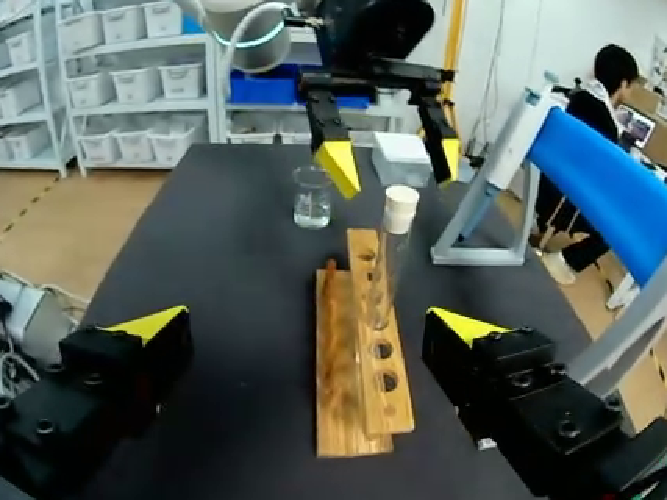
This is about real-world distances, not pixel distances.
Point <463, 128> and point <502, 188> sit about 244.0 centimeters from each other.
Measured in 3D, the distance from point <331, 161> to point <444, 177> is 10.3 centimeters.
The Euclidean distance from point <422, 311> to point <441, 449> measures 18.3 centimeters.
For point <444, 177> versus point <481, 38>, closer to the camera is point <444, 177>.
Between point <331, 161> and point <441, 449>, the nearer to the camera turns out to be point <331, 161>.
